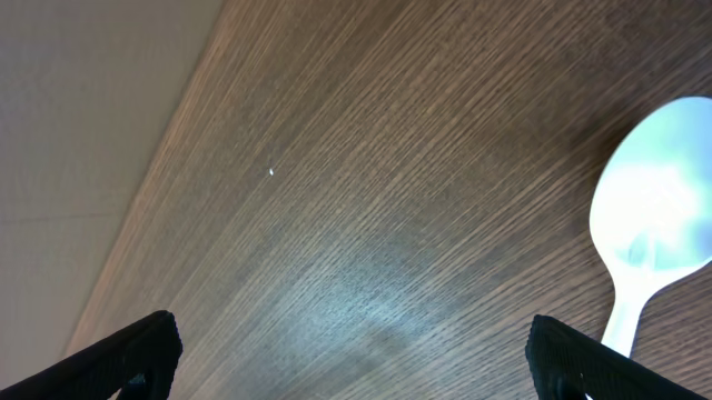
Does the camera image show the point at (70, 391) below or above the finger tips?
Below.
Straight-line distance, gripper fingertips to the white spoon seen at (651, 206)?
112 millimeters.
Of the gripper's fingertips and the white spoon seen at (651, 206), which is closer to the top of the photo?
The white spoon seen at (651, 206).
